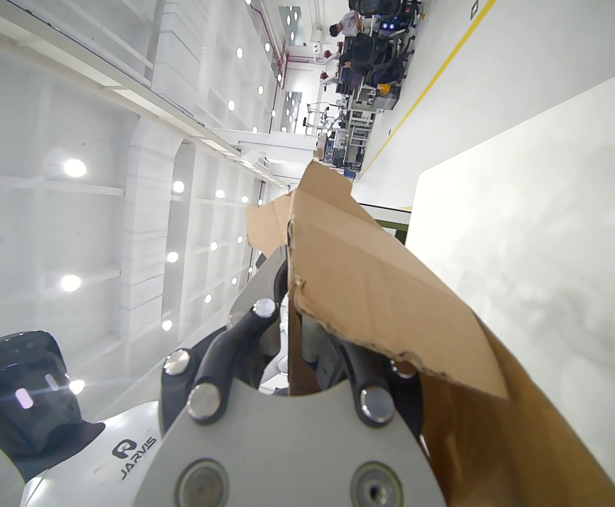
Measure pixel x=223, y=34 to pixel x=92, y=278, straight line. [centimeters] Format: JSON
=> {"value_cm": 557}
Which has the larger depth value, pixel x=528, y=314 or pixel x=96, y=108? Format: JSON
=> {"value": "pixel x=96, y=108"}
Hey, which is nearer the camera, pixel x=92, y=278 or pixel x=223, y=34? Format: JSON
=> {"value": "pixel x=92, y=278"}
